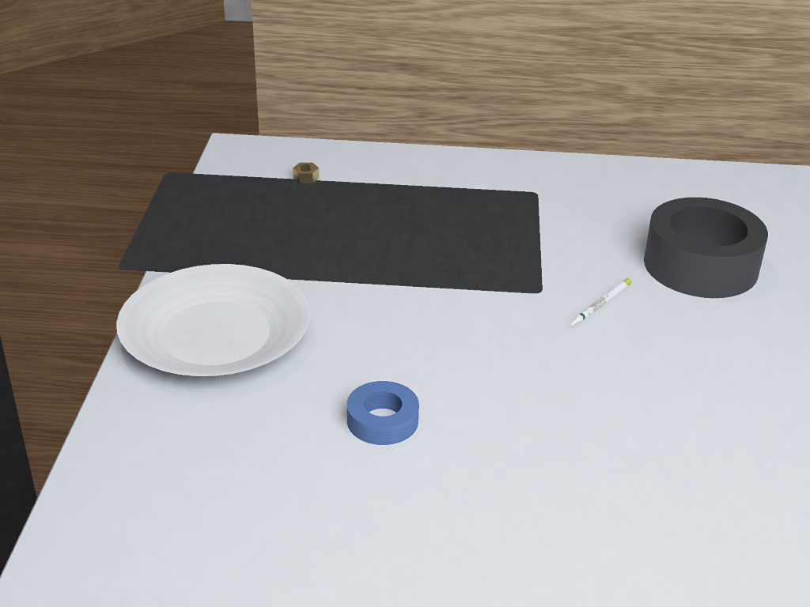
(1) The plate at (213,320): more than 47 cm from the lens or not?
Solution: Yes
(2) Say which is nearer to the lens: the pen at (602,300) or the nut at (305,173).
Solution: The pen
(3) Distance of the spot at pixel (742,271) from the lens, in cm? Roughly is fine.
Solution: Approximately 111 cm
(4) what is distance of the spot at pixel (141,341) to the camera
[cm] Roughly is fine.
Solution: Approximately 102 cm
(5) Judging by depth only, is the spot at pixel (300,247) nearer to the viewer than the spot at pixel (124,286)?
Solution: Yes
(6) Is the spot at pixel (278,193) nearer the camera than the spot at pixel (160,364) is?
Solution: No
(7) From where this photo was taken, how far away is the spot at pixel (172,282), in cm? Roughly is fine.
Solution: Approximately 110 cm
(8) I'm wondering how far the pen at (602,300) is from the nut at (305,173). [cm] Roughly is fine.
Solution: Approximately 38 cm
